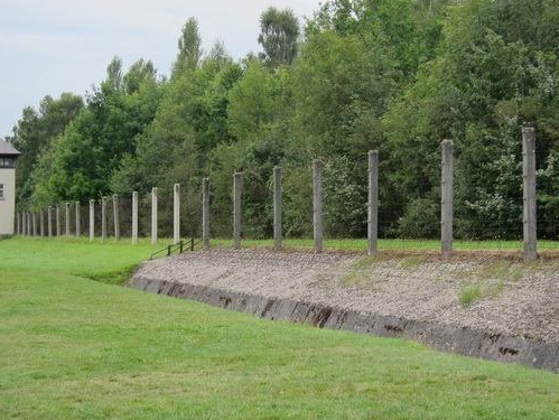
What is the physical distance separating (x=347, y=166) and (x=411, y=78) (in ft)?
57.6

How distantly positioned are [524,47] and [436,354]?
29.0 metres

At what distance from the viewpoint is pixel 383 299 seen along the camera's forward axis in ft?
57.2

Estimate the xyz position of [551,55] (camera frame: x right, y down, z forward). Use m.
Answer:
(10.43, -5.92, 39.07)

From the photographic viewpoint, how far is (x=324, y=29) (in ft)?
226

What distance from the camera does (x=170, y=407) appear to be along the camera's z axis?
926 cm

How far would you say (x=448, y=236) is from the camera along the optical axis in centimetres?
1817

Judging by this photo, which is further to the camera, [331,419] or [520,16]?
[520,16]

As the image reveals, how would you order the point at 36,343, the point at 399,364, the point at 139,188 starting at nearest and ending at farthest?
1. the point at 399,364
2. the point at 36,343
3. the point at 139,188

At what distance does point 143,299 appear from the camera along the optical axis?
23.5 m

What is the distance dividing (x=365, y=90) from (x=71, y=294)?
31.1 meters

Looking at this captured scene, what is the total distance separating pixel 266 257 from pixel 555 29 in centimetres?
2307

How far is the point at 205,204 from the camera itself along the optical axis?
109 feet

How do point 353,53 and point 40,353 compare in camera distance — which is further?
point 353,53

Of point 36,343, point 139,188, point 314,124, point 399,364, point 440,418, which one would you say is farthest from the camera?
point 139,188

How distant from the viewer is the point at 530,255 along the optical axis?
51.2 ft

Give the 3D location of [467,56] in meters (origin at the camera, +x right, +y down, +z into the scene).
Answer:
(7.47, -6.10, 40.59)

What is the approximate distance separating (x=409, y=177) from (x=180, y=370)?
89.1ft

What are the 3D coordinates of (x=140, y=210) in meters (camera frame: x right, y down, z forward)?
(-7.36, 0.00, 54.58)

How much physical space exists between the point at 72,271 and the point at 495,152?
48.5 ft

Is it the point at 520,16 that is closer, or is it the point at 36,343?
the point at 36,343

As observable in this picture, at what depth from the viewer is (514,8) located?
43548 millimetres

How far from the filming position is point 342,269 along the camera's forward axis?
20.9m
